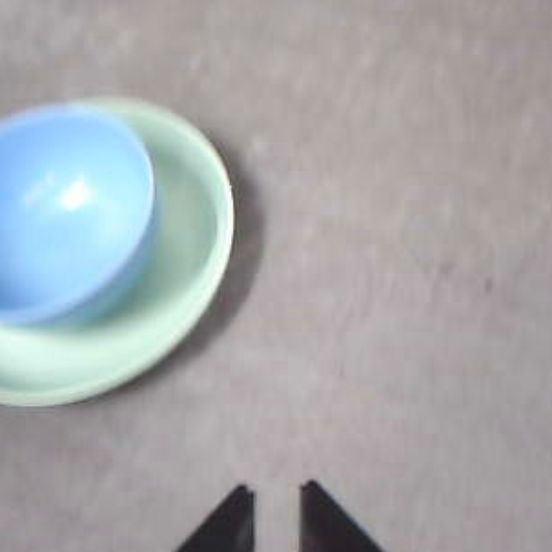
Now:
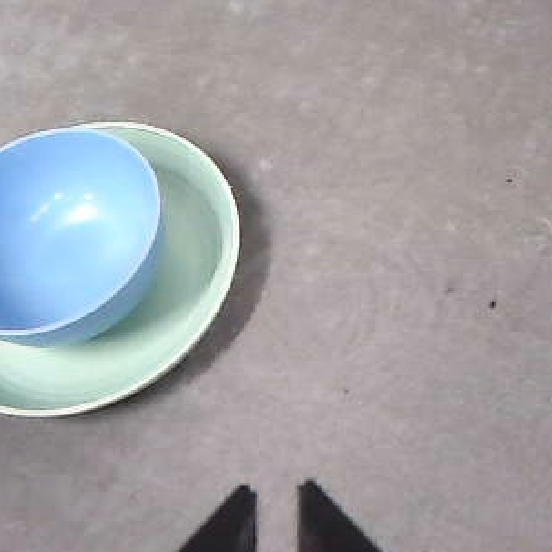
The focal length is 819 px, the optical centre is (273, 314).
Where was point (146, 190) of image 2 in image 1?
[139, 173]
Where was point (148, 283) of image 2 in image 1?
[141, 267]
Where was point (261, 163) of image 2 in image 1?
[256, 143]
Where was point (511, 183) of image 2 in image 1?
[507, 163]
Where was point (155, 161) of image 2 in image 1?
[148, 143]
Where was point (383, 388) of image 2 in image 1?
[378, 372]
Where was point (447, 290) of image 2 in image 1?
[442, 272]
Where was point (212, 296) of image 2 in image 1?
[206, 280]
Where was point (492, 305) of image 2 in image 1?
[488, 287]
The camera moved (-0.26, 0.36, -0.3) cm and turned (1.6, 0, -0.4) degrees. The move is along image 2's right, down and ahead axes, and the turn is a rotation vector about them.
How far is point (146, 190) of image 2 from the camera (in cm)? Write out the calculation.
Match in image 1: (139, 173)
Lens distortion: small
Corrected for the turn = (139, 173) rotated by (-1.6, 0, 0.4) degrees = (140, 196)
Shift in x = 140 - 146 = -6 px, too small to triangulate
Depth ≈ 46.9 cm
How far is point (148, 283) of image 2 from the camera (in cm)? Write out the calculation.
Match in image 1: (141, 267)
Lens distortion: small
Corrected for the turn = (141, 267) rotated by (-1.6, 0, 0.4) degrees = (141, 289)
Shift in x = 141 - 148 = -7 px, too small to triangulate
Depth ≈ 45.4 cm
